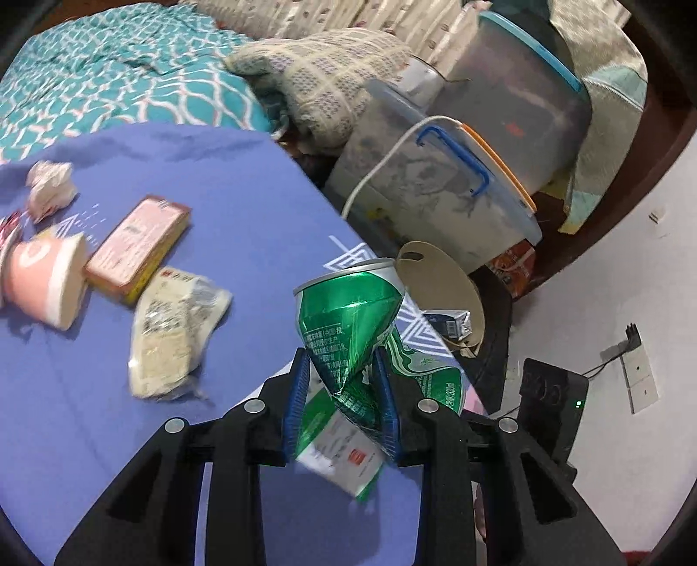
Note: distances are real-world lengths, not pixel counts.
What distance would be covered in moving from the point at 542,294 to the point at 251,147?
4.254ft

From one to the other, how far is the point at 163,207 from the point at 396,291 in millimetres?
244

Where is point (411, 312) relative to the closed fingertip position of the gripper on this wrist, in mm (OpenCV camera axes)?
(89, -10, 201)

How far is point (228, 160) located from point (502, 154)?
0.507m

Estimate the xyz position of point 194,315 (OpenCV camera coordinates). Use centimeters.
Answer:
(-11.8, 1.8, 19.0)

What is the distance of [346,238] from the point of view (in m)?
0.365

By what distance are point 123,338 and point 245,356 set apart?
108mm

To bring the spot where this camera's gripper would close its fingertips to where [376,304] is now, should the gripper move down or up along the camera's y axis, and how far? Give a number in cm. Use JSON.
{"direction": "up", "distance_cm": 3.0}

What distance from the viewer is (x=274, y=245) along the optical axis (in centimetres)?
29.2

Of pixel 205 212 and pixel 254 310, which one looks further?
pixel 205 212

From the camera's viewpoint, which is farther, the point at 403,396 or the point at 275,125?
the point at 275,125

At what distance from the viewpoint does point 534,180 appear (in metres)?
0.413

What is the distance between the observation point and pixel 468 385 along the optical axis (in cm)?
31.1

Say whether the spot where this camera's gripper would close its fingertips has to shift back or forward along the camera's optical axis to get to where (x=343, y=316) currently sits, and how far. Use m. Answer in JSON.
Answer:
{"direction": "back", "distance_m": 0.023}

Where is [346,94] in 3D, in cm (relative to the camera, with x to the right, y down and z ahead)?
(0.9, -42.6, 46.1)

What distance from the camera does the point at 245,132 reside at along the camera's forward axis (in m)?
0.373

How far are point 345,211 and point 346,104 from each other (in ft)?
0.863

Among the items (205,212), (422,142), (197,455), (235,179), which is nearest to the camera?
(197,455)

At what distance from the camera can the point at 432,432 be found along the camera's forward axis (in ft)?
0.209

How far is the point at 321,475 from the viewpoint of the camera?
17.9cm

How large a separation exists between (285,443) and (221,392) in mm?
143

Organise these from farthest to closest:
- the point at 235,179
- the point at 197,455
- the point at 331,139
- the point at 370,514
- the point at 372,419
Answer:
the point at 331,139 → the point at 235,179 → the point at 370,514 → the point at 372,419 → the point at 197,455

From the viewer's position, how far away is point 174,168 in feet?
0.924

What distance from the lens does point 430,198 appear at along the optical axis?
0.485 metres

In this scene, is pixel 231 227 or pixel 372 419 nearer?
pixel 372 419

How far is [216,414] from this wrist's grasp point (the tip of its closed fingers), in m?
0.115

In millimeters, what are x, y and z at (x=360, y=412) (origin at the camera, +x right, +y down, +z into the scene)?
(8, 50, 104)
